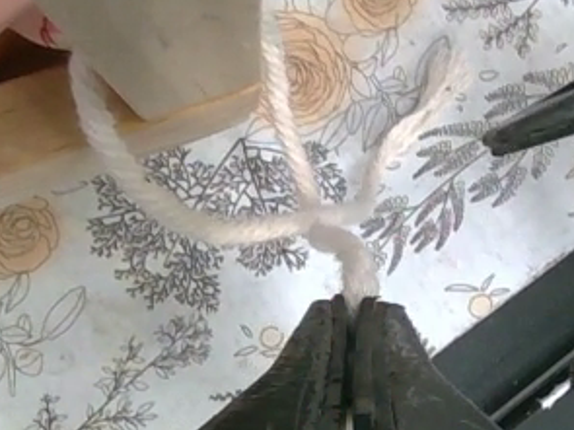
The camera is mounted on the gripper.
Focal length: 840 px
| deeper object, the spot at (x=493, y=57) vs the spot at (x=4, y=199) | the spot at (x=493, y=57) |
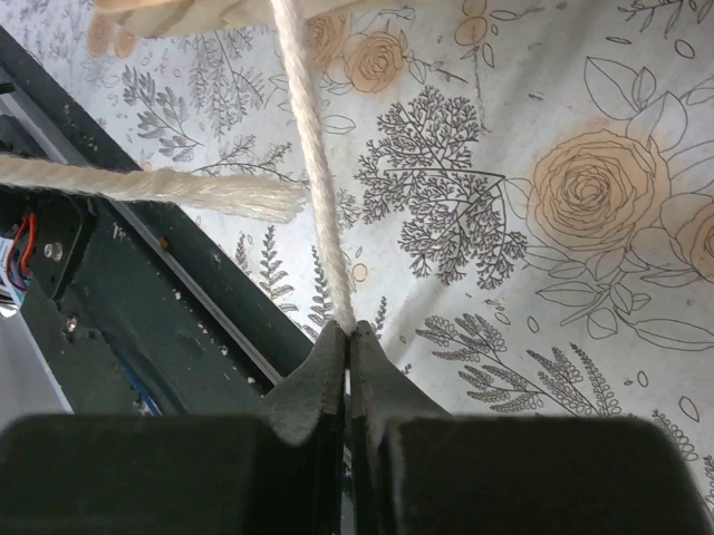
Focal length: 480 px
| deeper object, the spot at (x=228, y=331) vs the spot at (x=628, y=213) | the spot at (x=228, y=331) |
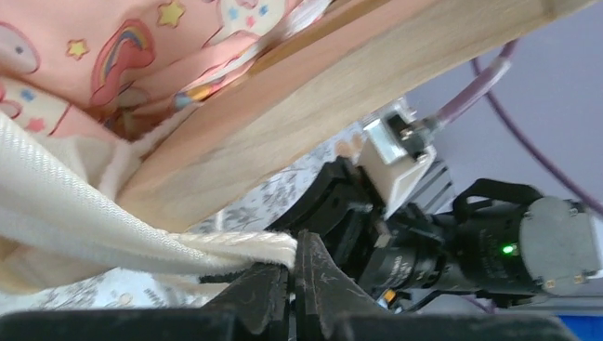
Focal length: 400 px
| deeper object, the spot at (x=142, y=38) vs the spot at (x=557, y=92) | the spot at (x=557, y=92) |
